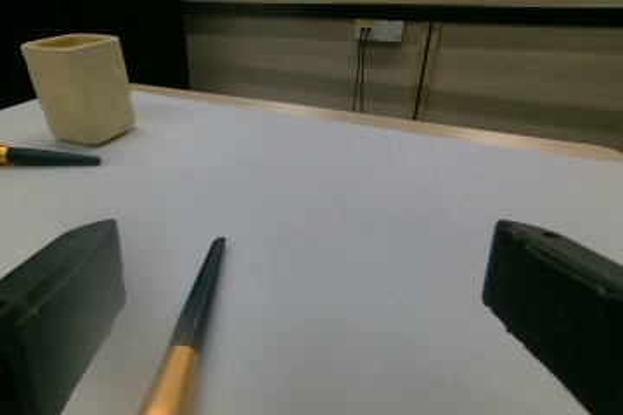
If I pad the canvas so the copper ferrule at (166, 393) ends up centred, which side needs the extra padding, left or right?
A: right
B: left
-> B: left
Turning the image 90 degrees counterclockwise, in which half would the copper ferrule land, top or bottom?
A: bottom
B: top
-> A: bottom
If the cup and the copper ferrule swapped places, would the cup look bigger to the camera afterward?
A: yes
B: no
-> A: yes
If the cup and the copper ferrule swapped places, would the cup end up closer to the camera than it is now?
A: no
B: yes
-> B: yes
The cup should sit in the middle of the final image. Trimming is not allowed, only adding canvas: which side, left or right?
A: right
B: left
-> B: left
